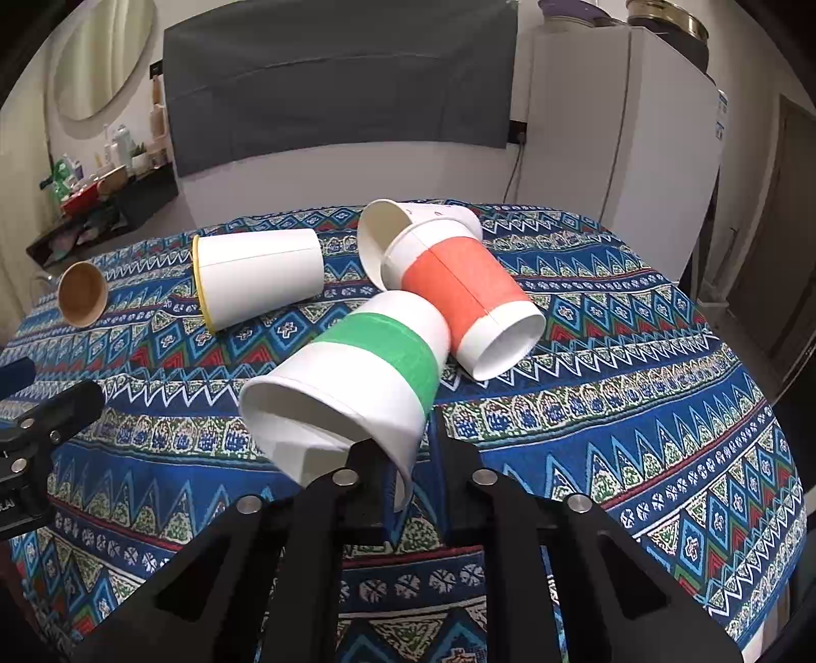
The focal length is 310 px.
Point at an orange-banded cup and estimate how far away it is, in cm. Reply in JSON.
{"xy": [459, 291], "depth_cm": 16.2}
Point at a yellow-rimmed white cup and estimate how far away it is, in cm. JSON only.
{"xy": [255, 281], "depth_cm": 18.7}
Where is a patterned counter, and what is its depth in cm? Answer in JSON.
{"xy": [638, 408], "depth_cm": 16.8}
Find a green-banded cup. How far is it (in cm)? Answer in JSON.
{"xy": [367, 367], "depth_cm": 9.9}
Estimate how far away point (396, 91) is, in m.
0.741
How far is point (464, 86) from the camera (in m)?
0.750
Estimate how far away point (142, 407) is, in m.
0.152
